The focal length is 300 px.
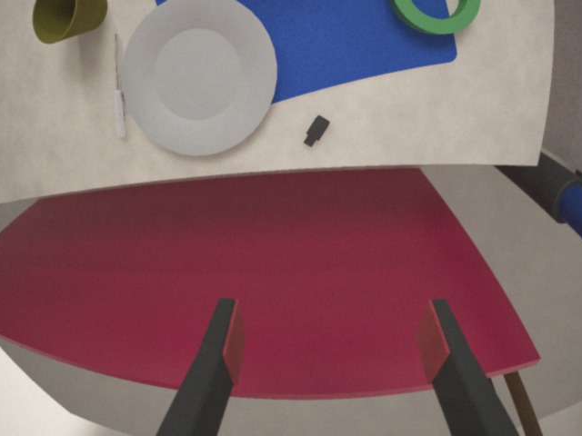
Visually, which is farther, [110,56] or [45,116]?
[45,116]

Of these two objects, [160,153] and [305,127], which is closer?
[305,127]

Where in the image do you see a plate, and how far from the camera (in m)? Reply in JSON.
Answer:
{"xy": [199, 74], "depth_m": 0.329}

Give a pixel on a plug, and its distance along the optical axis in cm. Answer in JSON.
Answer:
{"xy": [316, 130], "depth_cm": 35.3}

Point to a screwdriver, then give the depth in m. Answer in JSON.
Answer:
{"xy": [118, 102], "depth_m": 0.343}

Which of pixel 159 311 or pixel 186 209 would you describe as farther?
pixel 186 209

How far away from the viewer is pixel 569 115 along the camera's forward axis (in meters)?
0.36

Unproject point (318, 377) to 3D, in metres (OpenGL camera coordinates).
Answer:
(0.038, -0.232, -0.396)

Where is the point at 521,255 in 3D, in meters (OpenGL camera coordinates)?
(1.120, -0.186, -1.168)

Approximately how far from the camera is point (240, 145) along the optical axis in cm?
38.0

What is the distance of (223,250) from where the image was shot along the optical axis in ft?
2.28

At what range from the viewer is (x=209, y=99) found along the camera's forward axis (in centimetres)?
34.5

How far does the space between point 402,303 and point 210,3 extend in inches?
21.19

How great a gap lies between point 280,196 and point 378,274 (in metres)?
0.43

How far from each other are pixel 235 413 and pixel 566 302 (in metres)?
2.71

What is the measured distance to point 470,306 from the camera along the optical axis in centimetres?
46.1

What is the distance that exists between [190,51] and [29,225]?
1193 millimetres

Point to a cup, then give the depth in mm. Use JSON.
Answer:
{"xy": [61, 15], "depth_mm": 258}

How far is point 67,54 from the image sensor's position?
1.033 feet

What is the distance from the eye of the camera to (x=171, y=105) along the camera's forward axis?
35.1 cm

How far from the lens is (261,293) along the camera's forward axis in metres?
0.56
